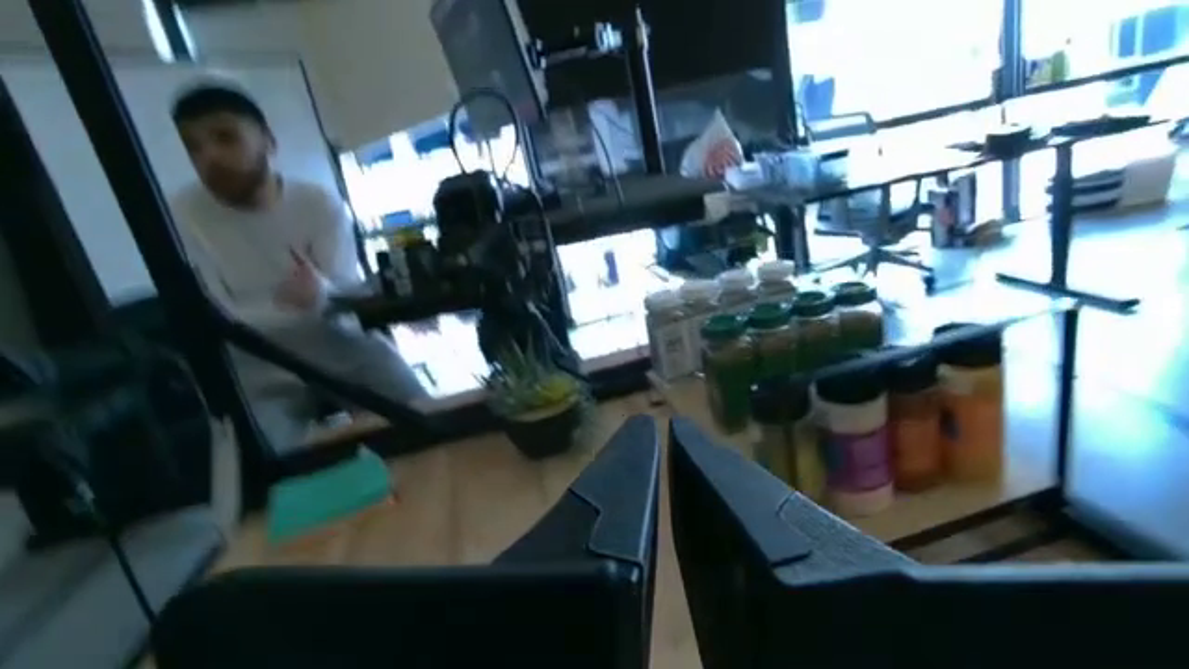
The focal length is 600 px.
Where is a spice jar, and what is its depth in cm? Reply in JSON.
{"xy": [972, 359], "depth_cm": 41.7}
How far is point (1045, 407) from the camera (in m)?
0.480
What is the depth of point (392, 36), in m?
0.932
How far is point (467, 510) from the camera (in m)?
0.597
